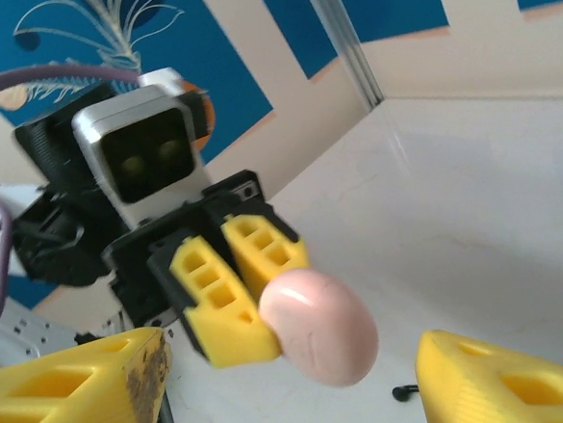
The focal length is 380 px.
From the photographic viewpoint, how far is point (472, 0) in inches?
23.06

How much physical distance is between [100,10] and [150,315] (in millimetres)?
660

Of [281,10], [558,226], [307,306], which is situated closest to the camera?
[307,306]

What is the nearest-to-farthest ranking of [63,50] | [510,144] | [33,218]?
1. [33,218]
2. [510,144]
3. [63,50]

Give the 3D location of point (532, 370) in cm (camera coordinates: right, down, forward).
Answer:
(4.7, 3.0, 6.9)

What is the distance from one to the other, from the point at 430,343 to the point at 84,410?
0.227 feet

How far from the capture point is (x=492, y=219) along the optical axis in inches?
17.91

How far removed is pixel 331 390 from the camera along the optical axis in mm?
401

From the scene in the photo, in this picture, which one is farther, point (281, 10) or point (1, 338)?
point (281, 10)

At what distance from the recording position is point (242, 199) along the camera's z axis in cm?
20.3

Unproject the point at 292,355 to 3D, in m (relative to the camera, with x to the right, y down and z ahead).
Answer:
(0.004, 0.055, 0.144)

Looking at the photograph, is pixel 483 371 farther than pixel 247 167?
No

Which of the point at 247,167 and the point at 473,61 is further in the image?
the point at 247,167

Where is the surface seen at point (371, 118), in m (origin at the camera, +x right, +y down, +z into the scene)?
(0.202, -0.209, 0.848)

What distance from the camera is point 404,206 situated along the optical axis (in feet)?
1.841

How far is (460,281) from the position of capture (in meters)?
0.415

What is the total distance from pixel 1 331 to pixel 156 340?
0.431m

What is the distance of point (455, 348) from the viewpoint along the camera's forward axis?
7.8 cm

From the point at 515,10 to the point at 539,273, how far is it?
40.7 cm

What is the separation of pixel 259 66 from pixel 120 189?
712 mm

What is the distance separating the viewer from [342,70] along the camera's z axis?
2.971 feet

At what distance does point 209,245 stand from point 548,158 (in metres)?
0.476

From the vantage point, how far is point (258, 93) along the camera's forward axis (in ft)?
2.704
